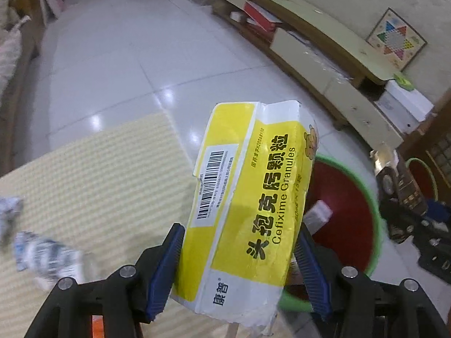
- The yellow medicine box — how wide is it in reality, in inches?
- It's about 2.0 inches across.
- What's the camera's distance to the table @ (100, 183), in inches?
- Roughly 11.0 inches.
- What's the range from the camera to the yellow medicine box, in inches?
- Maybe 3.8 inches.
